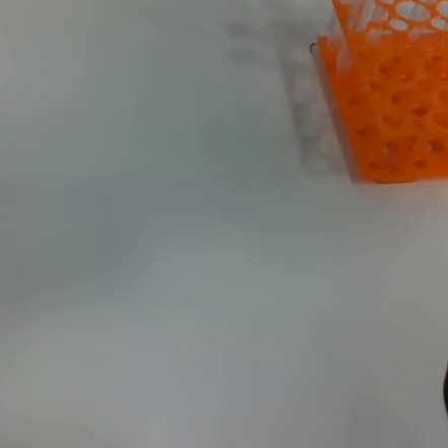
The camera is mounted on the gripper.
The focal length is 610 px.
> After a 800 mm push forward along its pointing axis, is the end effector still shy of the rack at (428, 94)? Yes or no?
No
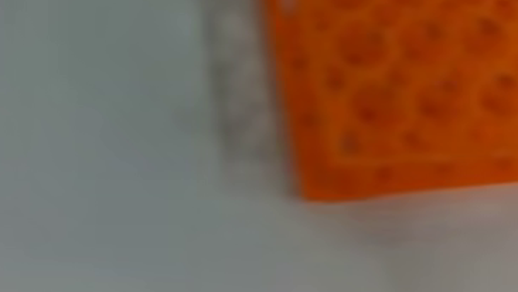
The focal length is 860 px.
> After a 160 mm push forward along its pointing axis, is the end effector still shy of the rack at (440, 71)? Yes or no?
Yes
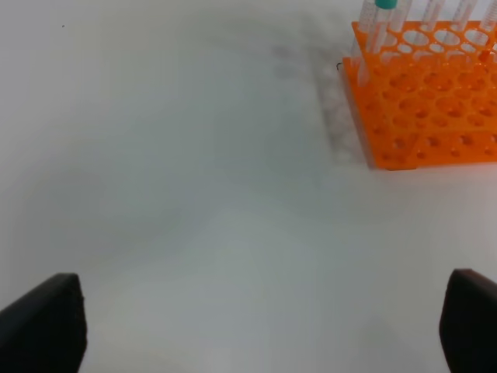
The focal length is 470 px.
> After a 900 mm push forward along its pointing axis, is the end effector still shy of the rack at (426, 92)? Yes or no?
No
